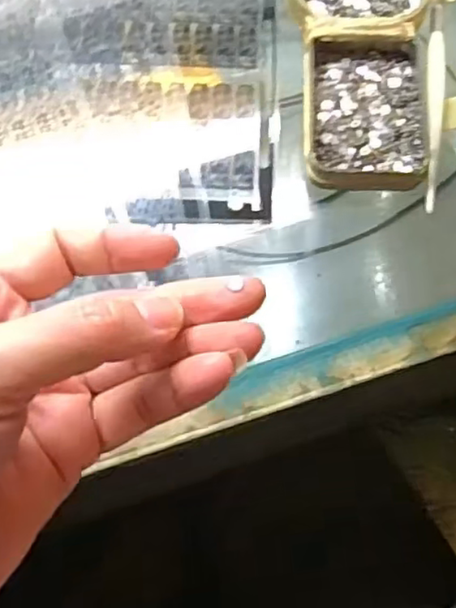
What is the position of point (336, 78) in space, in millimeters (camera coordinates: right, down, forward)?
(60, -124, 334)

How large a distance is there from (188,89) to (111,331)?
0.19 metres

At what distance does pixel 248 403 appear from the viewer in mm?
289

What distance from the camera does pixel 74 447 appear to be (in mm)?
207

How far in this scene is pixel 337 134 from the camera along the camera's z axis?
0.32 meters

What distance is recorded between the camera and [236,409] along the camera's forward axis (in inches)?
11.35

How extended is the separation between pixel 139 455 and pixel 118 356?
11.6 cm

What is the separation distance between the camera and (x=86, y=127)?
12.84 inches

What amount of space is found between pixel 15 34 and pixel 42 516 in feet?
0.85

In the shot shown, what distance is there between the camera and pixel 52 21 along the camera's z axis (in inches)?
13.70

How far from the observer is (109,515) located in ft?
1.59

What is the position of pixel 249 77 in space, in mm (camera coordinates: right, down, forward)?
(12, -121, 331)

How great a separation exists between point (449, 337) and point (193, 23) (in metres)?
0.22

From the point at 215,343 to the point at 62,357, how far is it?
46 millimetres

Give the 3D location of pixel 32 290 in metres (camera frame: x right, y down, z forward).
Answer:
(-0.060, -0.005, 0.210)

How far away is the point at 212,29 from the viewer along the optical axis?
13.53 inches

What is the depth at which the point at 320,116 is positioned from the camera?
32.3 centimetres
